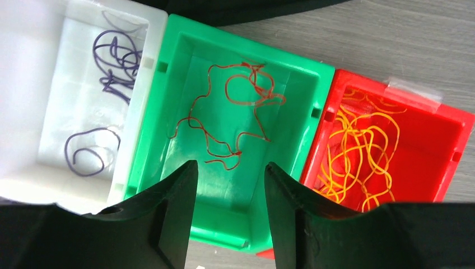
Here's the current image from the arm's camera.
Which way should I jog the tool to line it up with the white bin near x=51, y=112, left or right? Answer in a sentence. That's left.
is the red bin near x=437, y=162 left of the jaws
Reply YES or NO. NO
What lateral offset do the fingertips have to make up to be aligned with the green bin near x=257, y=194? Tell me briefly. 2.6 cm to the right or so.
Give the along-axis distance from the fingertip plane to the red bin near x=437, y=162. Tell me briefly. The red bin near x=437, y=162: 2.7 cm.
